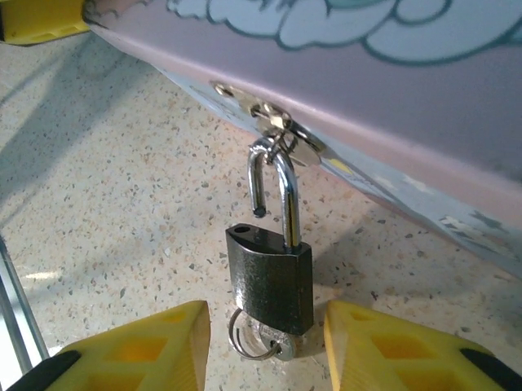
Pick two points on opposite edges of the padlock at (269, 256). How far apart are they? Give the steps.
Real size ≈ 5.7 cm
Opposite edges: (257, 140), (278, 329)
Apparent size = √((278 - 257)² + (329 - 140)²) = 190 px
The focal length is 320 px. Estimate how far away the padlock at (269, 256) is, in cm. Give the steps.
Depth = focal length · real size / apparent size = 320 · 5.7 / 190 = 9.6 cm
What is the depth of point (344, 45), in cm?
5.2
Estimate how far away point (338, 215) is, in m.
0.119
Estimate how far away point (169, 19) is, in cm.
7.7
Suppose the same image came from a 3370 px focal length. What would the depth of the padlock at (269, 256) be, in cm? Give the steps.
Depth = focal length · real size / apparent size = 3370 · 5.7 / 190 = 101.1 cm
